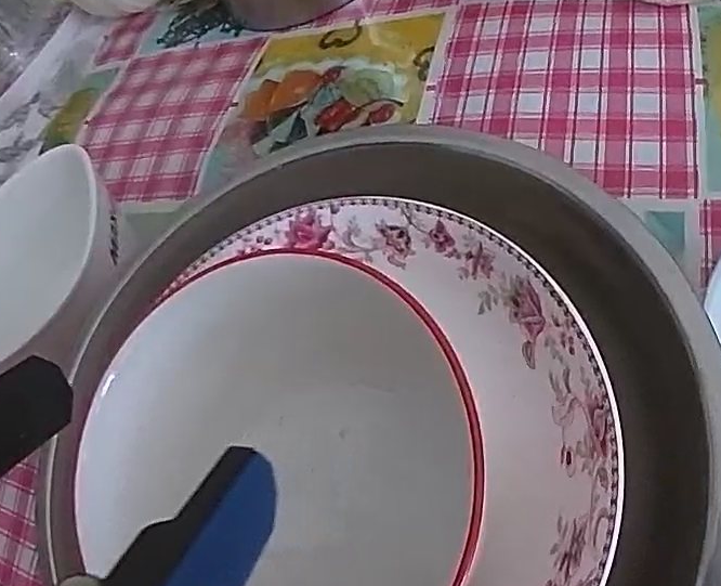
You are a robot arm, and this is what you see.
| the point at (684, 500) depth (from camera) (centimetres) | 14.4 |
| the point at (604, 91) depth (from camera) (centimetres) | 27.6 |
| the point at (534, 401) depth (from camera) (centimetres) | 19.3 |
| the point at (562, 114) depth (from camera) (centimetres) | 27.9 |
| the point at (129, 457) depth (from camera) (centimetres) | 18.1 |
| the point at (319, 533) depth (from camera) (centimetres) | 20.9 |
